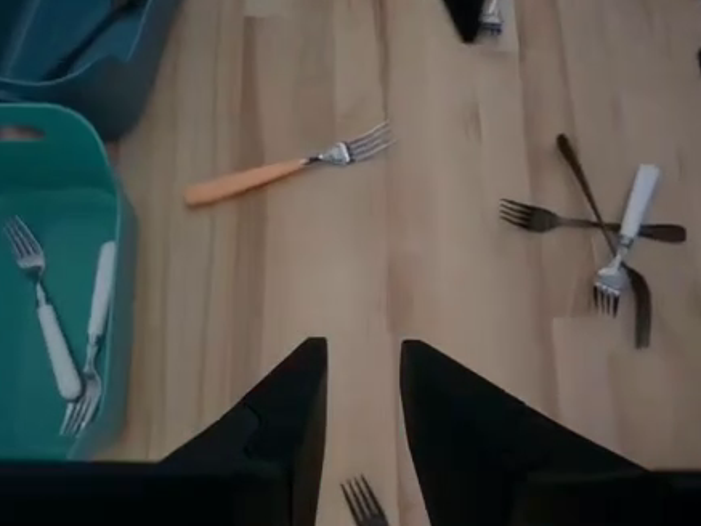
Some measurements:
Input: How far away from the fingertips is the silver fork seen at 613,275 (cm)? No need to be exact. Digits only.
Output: 43
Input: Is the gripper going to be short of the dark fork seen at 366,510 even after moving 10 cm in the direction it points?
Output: Yes
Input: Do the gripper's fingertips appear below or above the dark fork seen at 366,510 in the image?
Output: Above
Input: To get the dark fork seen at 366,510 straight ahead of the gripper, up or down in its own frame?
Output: down
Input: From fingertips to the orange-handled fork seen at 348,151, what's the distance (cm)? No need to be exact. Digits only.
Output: 41
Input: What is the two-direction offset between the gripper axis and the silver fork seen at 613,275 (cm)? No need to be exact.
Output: 25 to the right / 10 down
